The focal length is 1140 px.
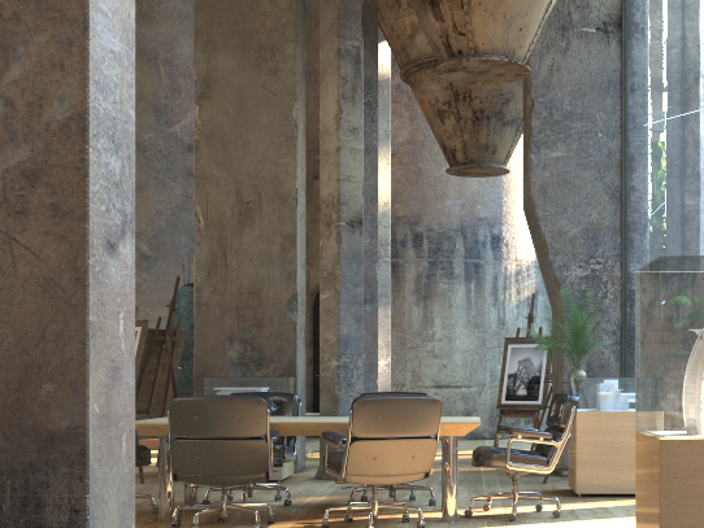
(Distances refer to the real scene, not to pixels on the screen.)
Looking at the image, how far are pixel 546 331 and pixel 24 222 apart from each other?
48.5 ft

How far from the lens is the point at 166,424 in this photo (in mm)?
7841

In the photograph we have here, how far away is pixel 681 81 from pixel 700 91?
66.7 ft

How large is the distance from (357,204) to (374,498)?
14.8 ft

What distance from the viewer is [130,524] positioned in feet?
19.0

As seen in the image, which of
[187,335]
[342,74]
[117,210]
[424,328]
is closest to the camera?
[117,210]

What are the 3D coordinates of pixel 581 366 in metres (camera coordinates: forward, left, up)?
(11.34, -2.31, -1.03)

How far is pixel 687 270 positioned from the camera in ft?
195

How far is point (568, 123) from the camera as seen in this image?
38.1 feet

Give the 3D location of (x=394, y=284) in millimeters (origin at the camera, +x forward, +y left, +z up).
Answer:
(18656, -692, -343)

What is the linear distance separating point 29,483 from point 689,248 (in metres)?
22.6

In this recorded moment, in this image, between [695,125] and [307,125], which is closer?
[307,125]

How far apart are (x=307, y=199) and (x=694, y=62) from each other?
12271mm

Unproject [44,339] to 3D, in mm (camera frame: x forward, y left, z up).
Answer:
(5275, 1369, -346)

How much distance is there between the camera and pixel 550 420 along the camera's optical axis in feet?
27.3

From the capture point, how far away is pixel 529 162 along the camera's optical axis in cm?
1162

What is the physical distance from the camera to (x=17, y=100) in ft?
17.7

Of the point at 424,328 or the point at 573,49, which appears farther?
the point at 424,328

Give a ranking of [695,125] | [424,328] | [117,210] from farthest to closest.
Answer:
[695,125]
[424,328]
[117,210]

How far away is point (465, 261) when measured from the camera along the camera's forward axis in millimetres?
18627

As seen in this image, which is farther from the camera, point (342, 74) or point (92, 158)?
point (342, 74)

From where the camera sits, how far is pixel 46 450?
5224 millimetres

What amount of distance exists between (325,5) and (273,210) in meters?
2.16
